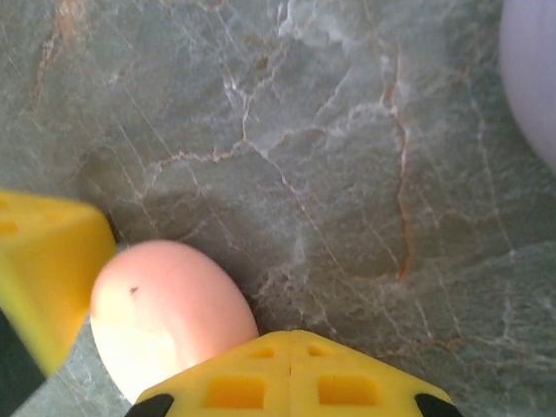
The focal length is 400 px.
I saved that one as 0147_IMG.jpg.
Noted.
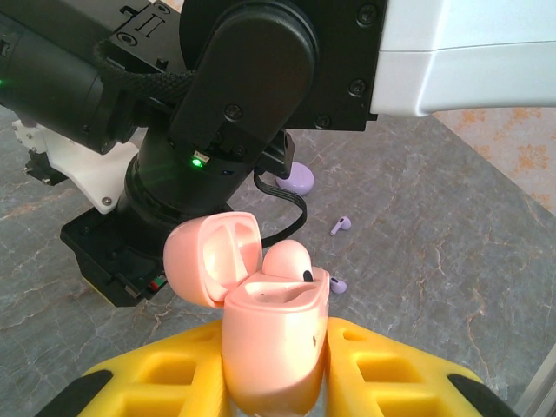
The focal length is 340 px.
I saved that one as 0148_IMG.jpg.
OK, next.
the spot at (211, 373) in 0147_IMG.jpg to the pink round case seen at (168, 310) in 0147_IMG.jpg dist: 0.018 m.
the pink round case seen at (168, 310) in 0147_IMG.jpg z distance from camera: 0.083 m.
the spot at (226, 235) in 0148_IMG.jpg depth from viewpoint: 0.085 m.
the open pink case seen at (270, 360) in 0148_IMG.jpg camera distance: 0.064 m.
